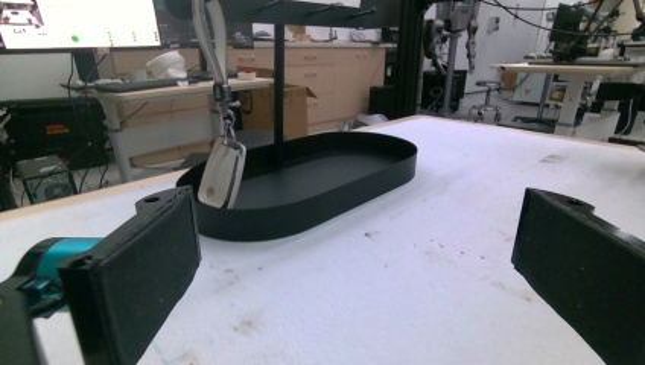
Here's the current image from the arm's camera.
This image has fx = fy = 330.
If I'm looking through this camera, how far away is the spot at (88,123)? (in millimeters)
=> 2188 mm
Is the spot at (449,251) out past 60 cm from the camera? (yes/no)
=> No
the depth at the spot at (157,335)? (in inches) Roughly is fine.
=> 7 in
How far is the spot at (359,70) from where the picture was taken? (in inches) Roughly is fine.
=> 127 in
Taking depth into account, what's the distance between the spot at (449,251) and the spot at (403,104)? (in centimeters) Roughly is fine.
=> 141 cm
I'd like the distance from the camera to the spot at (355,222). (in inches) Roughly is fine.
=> 12 in
